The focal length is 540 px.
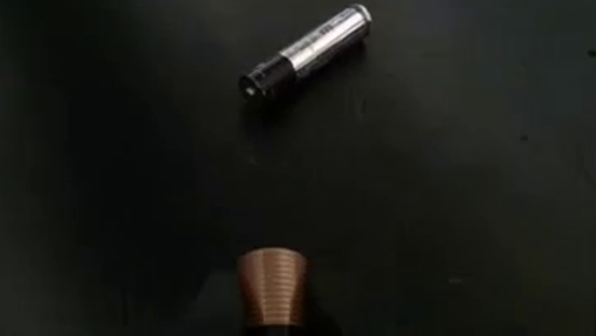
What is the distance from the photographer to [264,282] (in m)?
0.09

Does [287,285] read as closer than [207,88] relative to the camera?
Yes

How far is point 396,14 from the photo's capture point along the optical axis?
14.6cm

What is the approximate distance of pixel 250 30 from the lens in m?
0.14

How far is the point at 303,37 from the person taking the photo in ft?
0.44

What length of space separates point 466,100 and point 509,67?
0.02 meters

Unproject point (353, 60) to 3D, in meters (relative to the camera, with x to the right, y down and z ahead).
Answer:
(0.013, -0.026, 0.136)

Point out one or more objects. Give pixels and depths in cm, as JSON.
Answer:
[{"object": "silver battery", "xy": [305, 50], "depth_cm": 13.2}]

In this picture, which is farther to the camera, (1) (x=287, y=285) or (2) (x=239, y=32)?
(2) (x=239, y=32)

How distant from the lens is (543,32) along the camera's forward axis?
0.14 metres

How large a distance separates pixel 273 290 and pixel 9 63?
0.09m

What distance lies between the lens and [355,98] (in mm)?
129

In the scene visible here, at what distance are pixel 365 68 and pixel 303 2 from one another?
0.091 feet

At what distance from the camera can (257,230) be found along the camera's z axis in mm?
108

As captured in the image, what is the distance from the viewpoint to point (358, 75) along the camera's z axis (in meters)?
0.13

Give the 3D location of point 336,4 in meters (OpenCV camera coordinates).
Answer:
(0.009, -0.043, 0.147)
